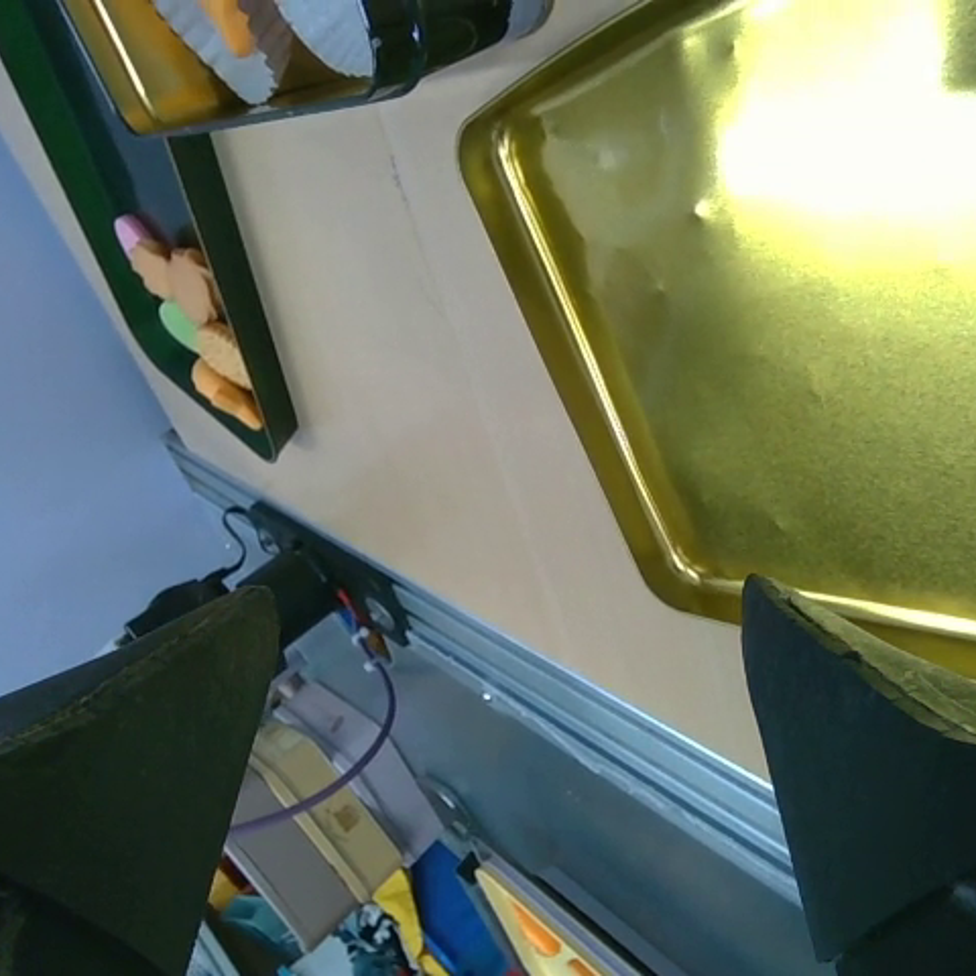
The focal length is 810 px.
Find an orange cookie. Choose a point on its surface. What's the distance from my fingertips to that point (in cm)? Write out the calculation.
Where the fingertips would meet: at (506, 598), depth: about 14.9 cm
Orange cookie: at (190, 273), depth: about 42.8 cm
Ahead = object depth - fingertip depth = 42.8 - 14.9 = 27.9 cm
Right of the fingertips: about -17.9 cm
Down from the fingertips: about -13.7 cm
Straight-line distance = sqrt(ahead^2 + right^2 + down^2) = sqrt(27.9^2 + (-17.9)^2 + (-13.7)^2) = 35.9 cm
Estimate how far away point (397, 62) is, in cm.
17.2
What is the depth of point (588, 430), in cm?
27.0
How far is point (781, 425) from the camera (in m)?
0.222
